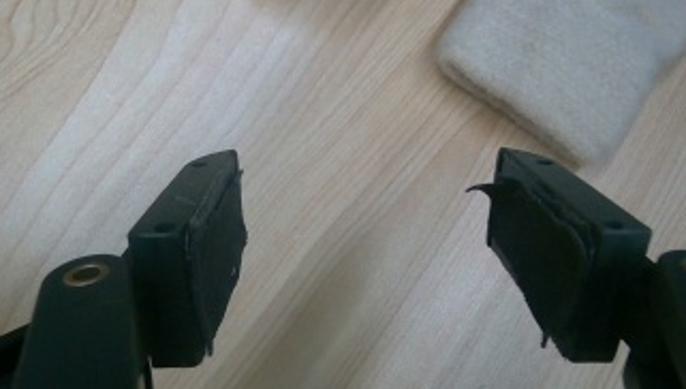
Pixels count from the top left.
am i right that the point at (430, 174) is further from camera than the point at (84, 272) Yes.
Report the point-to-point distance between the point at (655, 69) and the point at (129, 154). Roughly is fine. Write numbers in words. Twenty centimetres.
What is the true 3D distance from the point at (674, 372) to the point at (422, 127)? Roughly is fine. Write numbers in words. Twelve centimetres.
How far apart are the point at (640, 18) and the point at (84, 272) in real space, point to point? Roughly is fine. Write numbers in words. Twenty centimetres.
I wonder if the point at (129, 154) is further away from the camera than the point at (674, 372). Yes.
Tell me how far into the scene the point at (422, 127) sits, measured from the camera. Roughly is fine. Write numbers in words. Seventeen centimetres.
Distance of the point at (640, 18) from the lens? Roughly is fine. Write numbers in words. Eighteen centimetres.
